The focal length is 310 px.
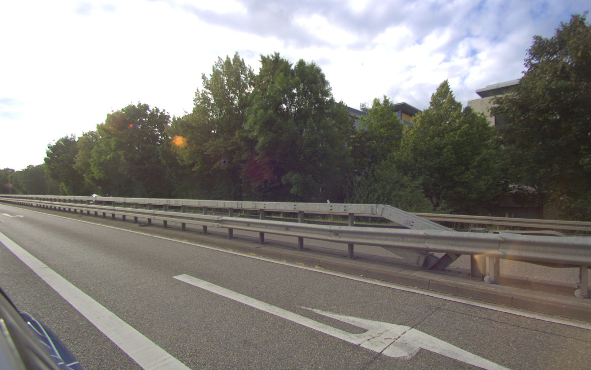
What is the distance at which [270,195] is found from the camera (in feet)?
80.5

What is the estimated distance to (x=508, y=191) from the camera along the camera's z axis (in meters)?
26.3

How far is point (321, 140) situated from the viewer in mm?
22340

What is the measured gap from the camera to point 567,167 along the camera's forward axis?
14.5m

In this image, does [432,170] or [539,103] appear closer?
[539,103]

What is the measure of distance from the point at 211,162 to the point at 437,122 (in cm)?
1926

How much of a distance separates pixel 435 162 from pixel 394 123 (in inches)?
443

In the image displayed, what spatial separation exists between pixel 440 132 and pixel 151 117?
123 ft

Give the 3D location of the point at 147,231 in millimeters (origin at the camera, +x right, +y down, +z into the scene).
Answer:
(-5033, 1618, 10753)

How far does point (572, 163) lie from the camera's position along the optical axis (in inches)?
521

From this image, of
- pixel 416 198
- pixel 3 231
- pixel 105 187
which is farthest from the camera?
pixel 105 187

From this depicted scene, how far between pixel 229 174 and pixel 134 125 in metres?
19.5

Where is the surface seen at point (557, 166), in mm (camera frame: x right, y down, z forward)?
(12767, -819, 14726)

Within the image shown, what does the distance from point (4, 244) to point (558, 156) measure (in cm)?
2047

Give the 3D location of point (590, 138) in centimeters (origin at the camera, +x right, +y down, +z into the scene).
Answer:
(1253, -183, 1284)

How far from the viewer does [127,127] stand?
4031 cm

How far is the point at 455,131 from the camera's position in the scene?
25449mm

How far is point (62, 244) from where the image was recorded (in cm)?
859

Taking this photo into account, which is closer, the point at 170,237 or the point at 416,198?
the point at 170,237

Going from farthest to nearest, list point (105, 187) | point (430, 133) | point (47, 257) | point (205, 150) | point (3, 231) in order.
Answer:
point (105, 187), point (205, 150), point (430, 133), point (3, 231), point (47, 257)

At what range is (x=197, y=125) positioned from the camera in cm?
2701

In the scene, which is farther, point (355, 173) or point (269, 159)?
point (355, 173)

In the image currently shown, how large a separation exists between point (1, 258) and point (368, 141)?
29175 mm
